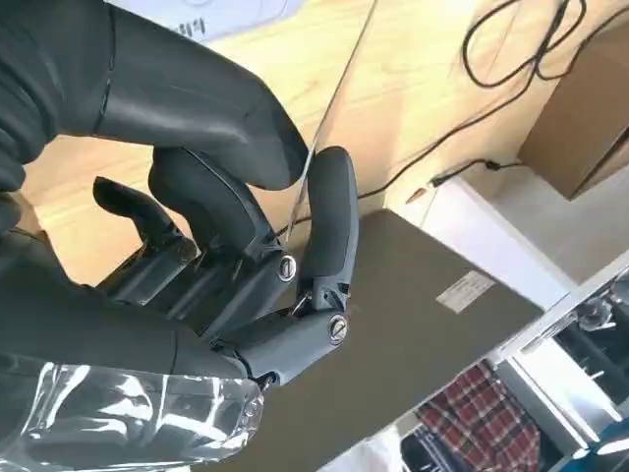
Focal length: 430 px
Looking at this photo, what's the depth of the point at [452, 340]?
[A] 16.0 inches [B] 10.0 inches
[A] 16.0 inches
Depth to the point at [354, 421], please.
[A] 60.1 inches [B] 28.7 inches [C] 13.7 inches [D] 126.0 inches
[C] 13.7 inches
Checking: how far is the point at [523, 319] from my camera right now?
[A] 1.9 inches [B] 16.5 inches [C] 3.9 inches [D] 8.0 inches
[B] 16.5 inches
Where along the depth axis is the point at [313, 424], counting from the camera?
[A] 21.9 inches [B] 13.8 inches
[B] 13.8 inches
The point at [523, 319] is how far from the point at [313, 424]?
[A] 9.1 inches [B] 4.7 inches
[A] 9.1 inches
